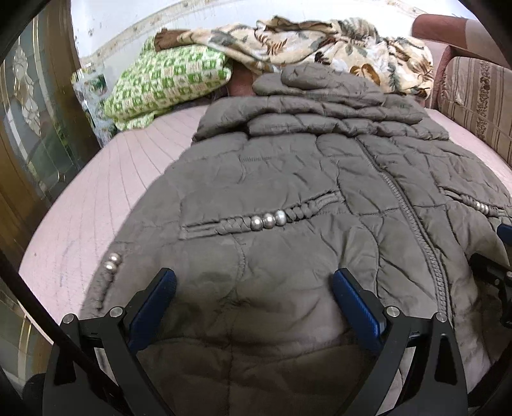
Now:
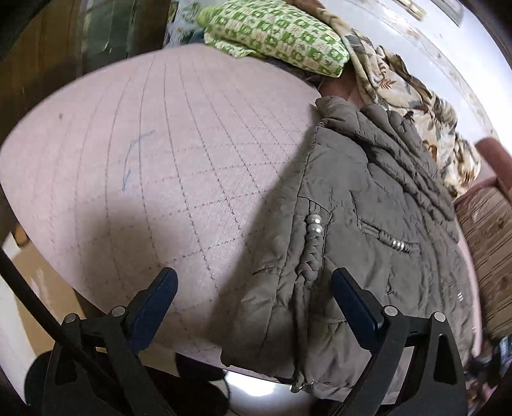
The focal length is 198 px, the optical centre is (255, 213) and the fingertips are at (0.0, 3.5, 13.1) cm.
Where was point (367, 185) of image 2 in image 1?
[214, 175]
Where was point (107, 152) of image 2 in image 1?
[54, 268]
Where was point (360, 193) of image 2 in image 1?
[192, 195]
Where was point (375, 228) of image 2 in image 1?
[210, 223]
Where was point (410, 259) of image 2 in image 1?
[308, 227]
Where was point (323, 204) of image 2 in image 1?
[127, 238]
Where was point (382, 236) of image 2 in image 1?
[223, 227]
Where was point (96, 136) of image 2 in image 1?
[50, 260]
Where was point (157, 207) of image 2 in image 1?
[72, 290]
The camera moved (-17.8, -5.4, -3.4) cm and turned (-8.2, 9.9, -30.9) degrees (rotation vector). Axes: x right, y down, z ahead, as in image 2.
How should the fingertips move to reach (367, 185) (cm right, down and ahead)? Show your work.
In image 1: (214, 175)
Lens distortion: too large to triangulate
Estimated depth ≈ 21.5 cm
Right of the camera ≈ 13.9 cm
Down from the camera ≈ -3.5 cm
Offset = (right, down, depth) - fingertips = (13.9, -3.5, 21.5) - (0.0, 3.5, 13.1) = (13.9, -7.0, 8.4) cm
Between the fingers? no
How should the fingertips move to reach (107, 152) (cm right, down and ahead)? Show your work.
In image 1: (54, 268)
Lens distortion: too large to triangulate
Estimated depth ≈ 15.0 cm
Right of the camera ≈ -14.8 cm
Down from the camera ≈ -6.2 cm
Offset = (right, down, depth) - fingertips = (-14.8, -6.2, 15.0) - (0.0, 3.5, 13.1) = (-14.8, -9.7, 1.9) cm
Between the fingers? no
